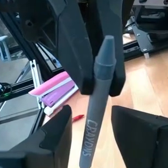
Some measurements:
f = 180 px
the spot at <14, 159> depth value: 1.3 inches
nearer item, the spot at <40, 63> vs the spot at <107, 32>: the spot at <107, 32>
the grey crayon at <96, 93> camera range: 2.8 inches
camera-to-spot at <42, 67> distance: 21.5 inches
the spot at <74, 73> distance from viewpoint: 2.8 inches
depth reading for the spot at <93, 81>: 2.7 inches
the spot at <147, 39> z-depth: 19.7 inches
distance from the grey crayon at <96, 93> to the spot at <107, 32>: 1.1 inches
